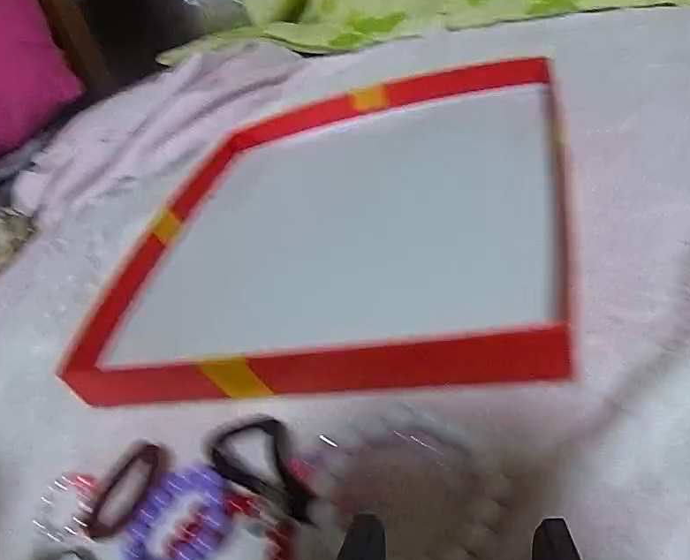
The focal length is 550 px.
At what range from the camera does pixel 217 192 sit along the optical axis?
42.7 cm

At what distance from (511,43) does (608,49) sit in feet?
0.354

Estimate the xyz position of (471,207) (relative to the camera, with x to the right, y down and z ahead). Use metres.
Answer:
(0.064, -0.039, 0.274)

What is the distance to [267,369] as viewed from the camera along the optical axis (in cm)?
21.6

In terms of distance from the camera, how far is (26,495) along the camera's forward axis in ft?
0.875

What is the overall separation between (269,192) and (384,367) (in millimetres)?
220

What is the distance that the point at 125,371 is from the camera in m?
0.248

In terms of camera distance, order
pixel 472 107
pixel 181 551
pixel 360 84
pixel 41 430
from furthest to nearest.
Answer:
pixel 360 84 → pixel 472 107 → pixel 41 430 → pixel 181 551

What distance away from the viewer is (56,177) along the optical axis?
0.720m

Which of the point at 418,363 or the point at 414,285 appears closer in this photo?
the point at 418,363

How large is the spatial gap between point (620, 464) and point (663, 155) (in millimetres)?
204

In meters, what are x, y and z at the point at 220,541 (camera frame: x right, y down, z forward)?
(-0.051, 0.096, 0.187)

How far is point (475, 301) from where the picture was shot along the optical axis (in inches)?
8.76

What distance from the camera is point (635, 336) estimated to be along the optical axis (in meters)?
0.184

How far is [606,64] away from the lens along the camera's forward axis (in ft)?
1.290

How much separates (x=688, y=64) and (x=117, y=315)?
0.462m

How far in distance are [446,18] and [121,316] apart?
52.6cm

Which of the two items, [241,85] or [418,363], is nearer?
[418,363]

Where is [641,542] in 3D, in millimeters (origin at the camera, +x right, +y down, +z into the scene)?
(84, 74, 125)

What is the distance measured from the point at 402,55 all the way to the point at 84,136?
1.546ft

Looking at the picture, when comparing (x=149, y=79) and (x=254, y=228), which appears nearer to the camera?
(x=254, y=228)

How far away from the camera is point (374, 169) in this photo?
34.4cm

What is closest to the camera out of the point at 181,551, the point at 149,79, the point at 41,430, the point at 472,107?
the point at 181,551
